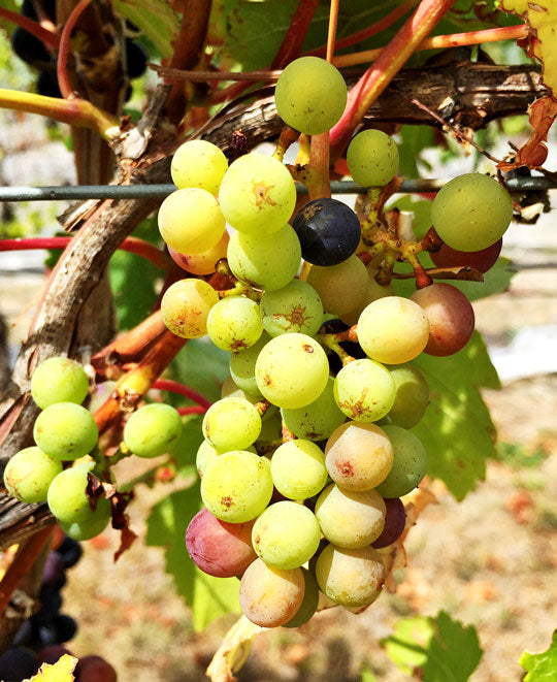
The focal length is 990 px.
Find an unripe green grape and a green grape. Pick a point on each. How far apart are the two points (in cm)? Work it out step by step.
Unripe green grape: at (257, 195), depth ≈ 16.2 cm
Green grape: at (471, 212), depth ≈ 17.4 cm
Offset across the image ≈ 3.7 cm
Depth offset = 17.4 - 16.2 = 1.2 cm
Distance = √(offset across the image² + depth offset²) = √(3.7² + 1.2²) = 3.9 cm
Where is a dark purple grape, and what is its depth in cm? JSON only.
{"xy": [327, 231], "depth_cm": 17.3}
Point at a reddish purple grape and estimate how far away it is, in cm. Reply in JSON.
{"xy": [446, 318], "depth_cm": 17.7}
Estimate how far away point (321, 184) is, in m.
0.189
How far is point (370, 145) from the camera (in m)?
0.186
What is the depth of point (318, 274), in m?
0.182
